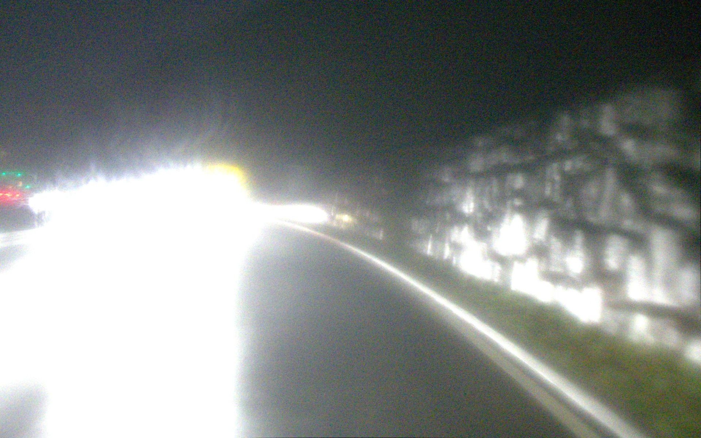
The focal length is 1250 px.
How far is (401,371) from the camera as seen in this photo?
11.0m

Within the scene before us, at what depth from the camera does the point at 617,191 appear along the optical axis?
1299 cm

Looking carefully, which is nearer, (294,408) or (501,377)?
(294,408)

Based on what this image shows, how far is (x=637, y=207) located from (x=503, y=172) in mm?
9533

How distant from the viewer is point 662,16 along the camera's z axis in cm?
2548

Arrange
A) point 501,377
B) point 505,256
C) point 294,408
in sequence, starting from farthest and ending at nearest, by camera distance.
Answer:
point 505,256 → point 501,377 → point 294,408

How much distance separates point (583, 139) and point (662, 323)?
4.79 meters

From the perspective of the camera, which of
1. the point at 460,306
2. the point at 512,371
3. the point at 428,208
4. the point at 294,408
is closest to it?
the point at 294,408

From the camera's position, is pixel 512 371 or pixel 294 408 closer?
pixel 294 408

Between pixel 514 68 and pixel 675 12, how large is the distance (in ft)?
62.7

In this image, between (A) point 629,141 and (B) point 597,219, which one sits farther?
(B) point 597,219

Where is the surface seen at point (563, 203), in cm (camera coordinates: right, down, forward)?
(285, -15, 1652)

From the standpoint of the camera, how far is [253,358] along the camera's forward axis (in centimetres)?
1191

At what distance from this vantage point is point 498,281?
19459mm

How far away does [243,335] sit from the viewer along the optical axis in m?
13.6

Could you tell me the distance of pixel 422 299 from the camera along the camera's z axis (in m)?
18.5

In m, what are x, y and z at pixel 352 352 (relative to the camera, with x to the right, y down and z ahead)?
(0.05, 1.39, 12.63)

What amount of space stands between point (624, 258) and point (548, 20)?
86.8ft

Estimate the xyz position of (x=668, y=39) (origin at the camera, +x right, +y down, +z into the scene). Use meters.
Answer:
(6.10, -3.31, 23.85)

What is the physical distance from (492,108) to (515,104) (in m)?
1.27

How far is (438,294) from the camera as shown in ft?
62.3

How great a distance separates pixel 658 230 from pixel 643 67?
15337 millimetres

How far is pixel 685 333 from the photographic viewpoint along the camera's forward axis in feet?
33.2
